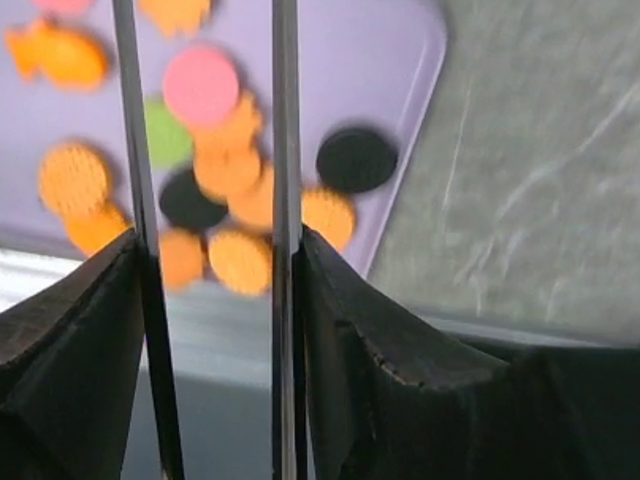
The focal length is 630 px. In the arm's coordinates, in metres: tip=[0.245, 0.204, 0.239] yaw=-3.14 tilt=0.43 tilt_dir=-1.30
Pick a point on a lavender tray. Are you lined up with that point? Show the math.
Lavender tray: at (369, 30)
Spot straight below the gripper: (288, 20)
Offset right in the picture ≈ 0.045 m
Offset up in the picture ≈ -0.004 m
Picture right, in the arm's axes = (cos(yaw), sin(yaw)) = (cos(-3.14), sin(-3.14)) = (-1.000, -0.002)
Picture up, in the arm's axes = (-sin(yaw), cos(yaw)) = (0.002, -1.000)
Move = offset right × picture right + offset up × picture up = 0.045 × (-1.000, -0.002) + (-0.004) × (0.002, -1.000) = (-0.045, 0.004) m
New position = tip + move = (0.245, 0.204) + (-0.045, 0.004) = (0.200, 0.208) m
Length of the move = √((-0.045)² + 0.004²) = 0.045 m
Lined up (within 0.02 m)? 0.045 ≥ 0.02, so no
